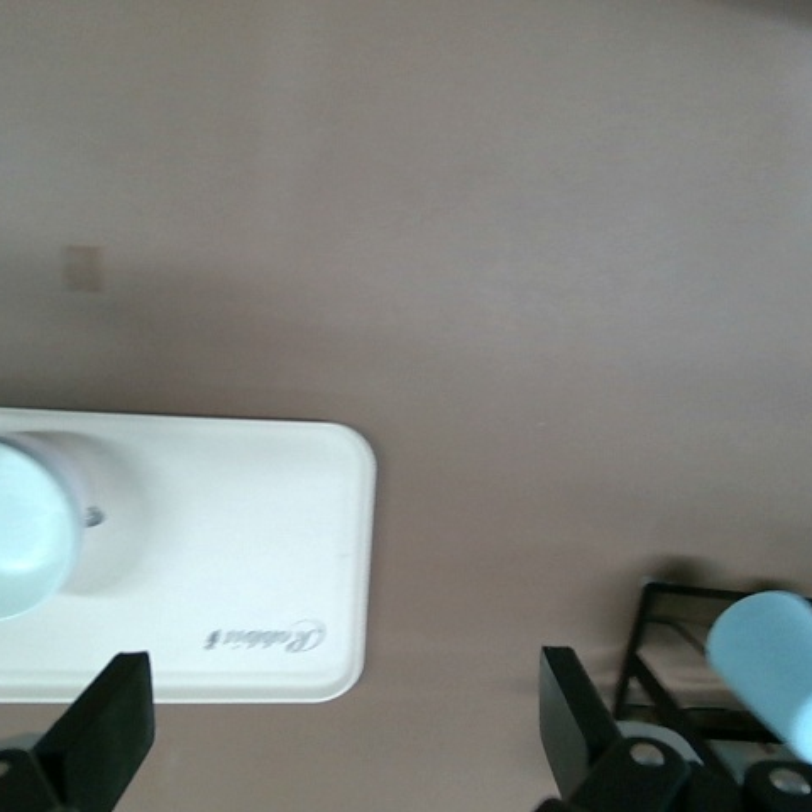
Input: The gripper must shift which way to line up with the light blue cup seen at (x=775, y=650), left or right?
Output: Right
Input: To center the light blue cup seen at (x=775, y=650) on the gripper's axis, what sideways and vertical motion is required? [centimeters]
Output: Right 23.8 centimeters and down 9.8 centimeters
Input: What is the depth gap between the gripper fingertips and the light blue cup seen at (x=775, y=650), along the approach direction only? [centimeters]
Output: 21.4 centimeters
